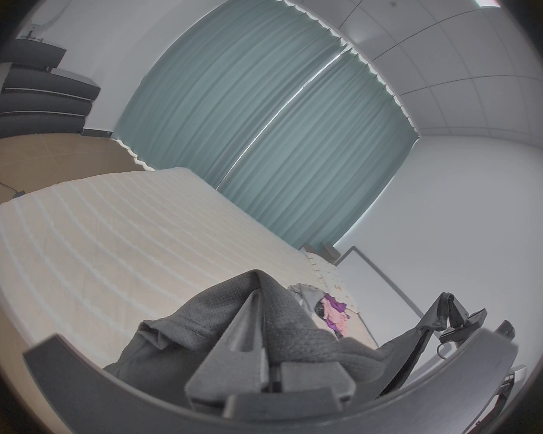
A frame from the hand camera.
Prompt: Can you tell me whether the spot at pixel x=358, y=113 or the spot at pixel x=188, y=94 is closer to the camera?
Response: It looks like the spot at pixel x=188, y=94 is nearer.

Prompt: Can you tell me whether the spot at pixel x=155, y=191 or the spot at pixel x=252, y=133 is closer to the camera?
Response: It looks like the spot at pixel x=155, y=191 is nearer.

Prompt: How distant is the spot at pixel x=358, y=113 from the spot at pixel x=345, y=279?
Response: It comes to 199 centimetres.

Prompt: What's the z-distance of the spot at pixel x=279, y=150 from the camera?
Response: About 160 centimetres.

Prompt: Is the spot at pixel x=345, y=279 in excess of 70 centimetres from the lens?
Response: yes

